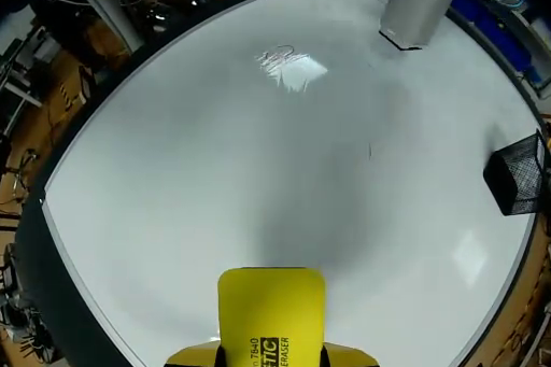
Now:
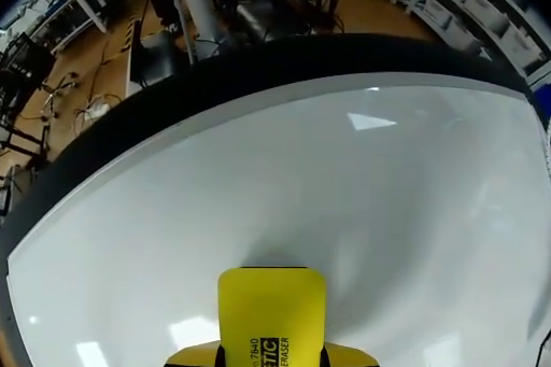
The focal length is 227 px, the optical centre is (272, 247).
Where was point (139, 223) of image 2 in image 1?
[176, 62]
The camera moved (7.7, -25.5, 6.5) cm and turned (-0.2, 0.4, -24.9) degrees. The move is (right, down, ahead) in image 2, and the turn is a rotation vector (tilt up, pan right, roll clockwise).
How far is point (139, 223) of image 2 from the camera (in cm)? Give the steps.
Same point in image 1: (176, 62)
Lens distortion: too large to triangulate
Estimated depth ≈ 13.5 cm
